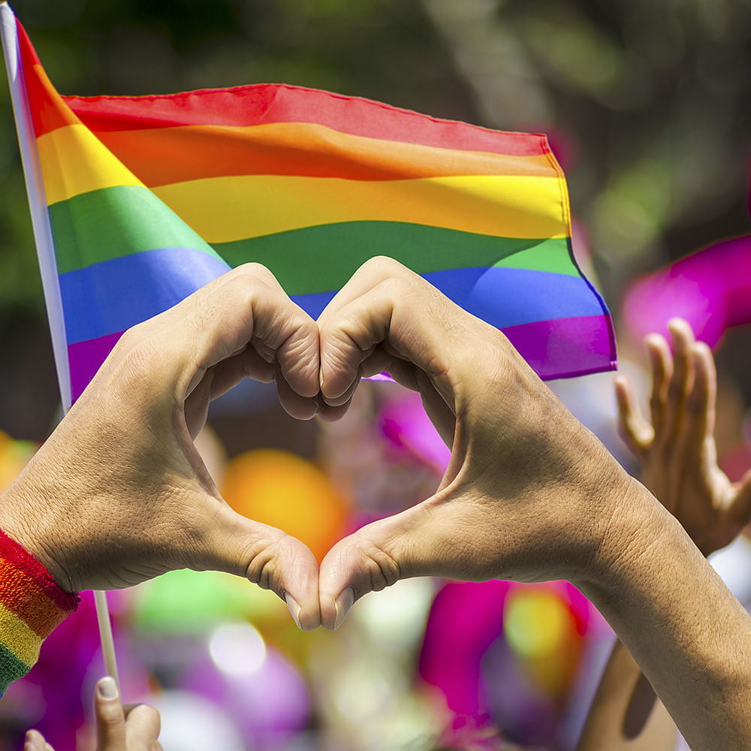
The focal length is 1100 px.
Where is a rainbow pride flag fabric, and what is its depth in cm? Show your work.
Pixel: (302, 209)
Opposite edges: (45, 177), (568, 245)
Size in the image = sqrt((568 - 45)**2 + (245 - 177)**2) = 527 px
Physical size ~ 42.0 cm
Depth = focal length * physical size / size in the image = 1100 * 42.0 / 527 = 87.7 cm
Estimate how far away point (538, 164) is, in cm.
87.6
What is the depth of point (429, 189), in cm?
87.5
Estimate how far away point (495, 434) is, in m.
0.582
